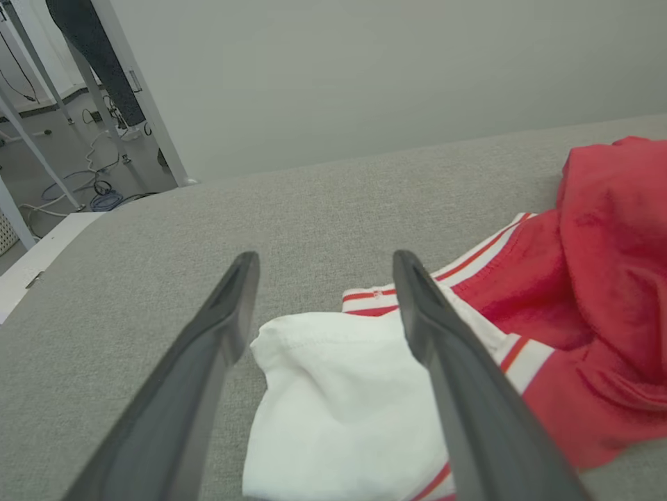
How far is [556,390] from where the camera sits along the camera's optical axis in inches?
5.75

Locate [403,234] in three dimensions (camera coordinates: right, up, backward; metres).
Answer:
(0.055, 0.013, -0.272)

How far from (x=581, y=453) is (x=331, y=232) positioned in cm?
20.3

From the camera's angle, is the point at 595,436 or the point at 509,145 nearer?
the point at 595,436

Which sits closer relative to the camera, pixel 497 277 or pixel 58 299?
pixel 497 277

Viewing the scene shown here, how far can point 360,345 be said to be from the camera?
0.596 ft

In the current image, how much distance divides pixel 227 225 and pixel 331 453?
0.229m

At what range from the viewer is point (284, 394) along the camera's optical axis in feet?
0.566

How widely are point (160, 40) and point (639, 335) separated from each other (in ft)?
2.136

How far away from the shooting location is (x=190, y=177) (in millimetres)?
673

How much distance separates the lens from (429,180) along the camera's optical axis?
329 millimetres

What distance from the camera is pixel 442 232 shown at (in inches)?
10.58

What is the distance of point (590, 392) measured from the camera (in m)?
0.145

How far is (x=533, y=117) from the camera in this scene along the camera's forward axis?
621 millimetres

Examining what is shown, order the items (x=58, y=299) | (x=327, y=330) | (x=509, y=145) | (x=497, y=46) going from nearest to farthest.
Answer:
(x=327, y=330)
(x=58, y=299)
(x=509, y=145)
(x=497, y=46)

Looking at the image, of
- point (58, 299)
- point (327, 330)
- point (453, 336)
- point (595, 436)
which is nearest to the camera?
point (453, 336)

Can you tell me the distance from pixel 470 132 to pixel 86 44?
1212 millimetres

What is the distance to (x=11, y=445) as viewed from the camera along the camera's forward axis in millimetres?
189

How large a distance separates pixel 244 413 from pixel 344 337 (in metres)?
0.071

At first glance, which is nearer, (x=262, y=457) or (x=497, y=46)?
(x=262, y=457)

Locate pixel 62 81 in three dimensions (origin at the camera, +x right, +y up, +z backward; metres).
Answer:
(-2.014, 1.260, -2.281)

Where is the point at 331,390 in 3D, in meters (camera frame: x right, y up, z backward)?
(-0.001, -0.069, -0.169)

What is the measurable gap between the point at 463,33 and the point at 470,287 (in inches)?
19.51
